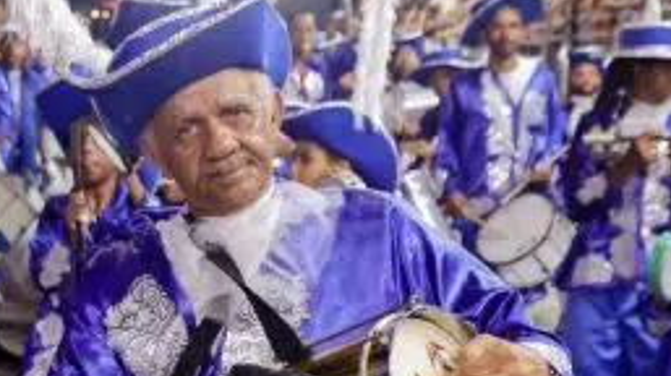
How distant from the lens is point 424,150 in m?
7.93

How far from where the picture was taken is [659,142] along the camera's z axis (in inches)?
228

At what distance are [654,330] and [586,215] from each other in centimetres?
155

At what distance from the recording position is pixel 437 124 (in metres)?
8.01

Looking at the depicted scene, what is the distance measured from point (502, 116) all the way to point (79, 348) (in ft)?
17.0

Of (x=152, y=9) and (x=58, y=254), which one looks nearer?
(x=152, y=9)

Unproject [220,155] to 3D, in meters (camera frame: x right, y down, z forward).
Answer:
(-0.20, -0.06, 2.16)

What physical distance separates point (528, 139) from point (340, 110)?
9.13 feet

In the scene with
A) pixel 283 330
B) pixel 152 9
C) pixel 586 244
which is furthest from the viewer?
pixel 586 244

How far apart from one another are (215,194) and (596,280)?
161 inches

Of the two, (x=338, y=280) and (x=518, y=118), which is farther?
(x=518, y=118)

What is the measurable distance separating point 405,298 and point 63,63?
8.24 feet

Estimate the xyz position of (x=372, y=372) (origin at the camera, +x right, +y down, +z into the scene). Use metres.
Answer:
(0.05, 0.26, 1.80)

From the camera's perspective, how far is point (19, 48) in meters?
9.59

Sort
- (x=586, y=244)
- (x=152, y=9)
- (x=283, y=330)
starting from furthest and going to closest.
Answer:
1. (x=586, y=244)
2. (x=152, y=9)
3. (x=283, y=330)

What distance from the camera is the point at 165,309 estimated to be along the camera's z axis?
7.00 feet

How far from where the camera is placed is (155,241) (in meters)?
2.22

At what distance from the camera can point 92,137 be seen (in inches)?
194

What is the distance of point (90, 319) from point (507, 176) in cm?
511

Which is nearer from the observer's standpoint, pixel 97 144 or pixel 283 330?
pixel 283 330

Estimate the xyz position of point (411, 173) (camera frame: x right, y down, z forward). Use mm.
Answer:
(430, -79, 7425)

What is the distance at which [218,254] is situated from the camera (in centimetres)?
212

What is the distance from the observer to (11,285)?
1084cm
